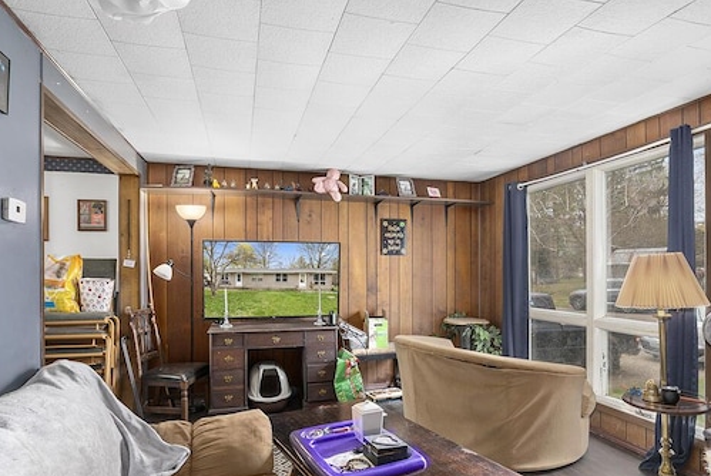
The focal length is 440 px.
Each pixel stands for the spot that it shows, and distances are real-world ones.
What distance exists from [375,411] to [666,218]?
102 inches

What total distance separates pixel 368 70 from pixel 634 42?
127 cm

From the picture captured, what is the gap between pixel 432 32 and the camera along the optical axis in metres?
2.01

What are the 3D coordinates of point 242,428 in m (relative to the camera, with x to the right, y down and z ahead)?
(-0.51, 0.87, 1.99)

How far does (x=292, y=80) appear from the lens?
251cm

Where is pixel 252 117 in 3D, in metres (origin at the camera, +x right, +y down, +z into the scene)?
(-0.70, -0.83, 3.10)

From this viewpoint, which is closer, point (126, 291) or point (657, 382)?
point (657, 382)

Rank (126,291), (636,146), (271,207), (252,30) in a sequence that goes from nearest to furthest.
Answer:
(252,30), (636,146), (126,291), (271,207)

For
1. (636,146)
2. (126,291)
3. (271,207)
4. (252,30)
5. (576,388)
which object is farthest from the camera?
(271,207)

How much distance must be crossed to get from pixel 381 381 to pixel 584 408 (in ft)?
7.85

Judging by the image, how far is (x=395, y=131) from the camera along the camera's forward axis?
3.42 meters

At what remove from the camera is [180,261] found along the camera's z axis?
4368 mm

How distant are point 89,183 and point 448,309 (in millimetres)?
3939

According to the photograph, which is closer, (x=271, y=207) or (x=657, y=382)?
(x=657, y=382)

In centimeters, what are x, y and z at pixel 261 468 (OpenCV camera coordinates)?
(-41, 100, 190)

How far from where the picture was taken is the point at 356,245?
16.0ft

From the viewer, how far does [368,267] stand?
4915 mm

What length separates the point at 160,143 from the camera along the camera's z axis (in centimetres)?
373

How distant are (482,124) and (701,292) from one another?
1721mm

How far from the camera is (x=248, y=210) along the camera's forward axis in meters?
4.58

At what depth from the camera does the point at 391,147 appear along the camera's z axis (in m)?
3.85

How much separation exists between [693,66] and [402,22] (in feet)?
5.28

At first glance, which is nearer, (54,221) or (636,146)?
(636,146)
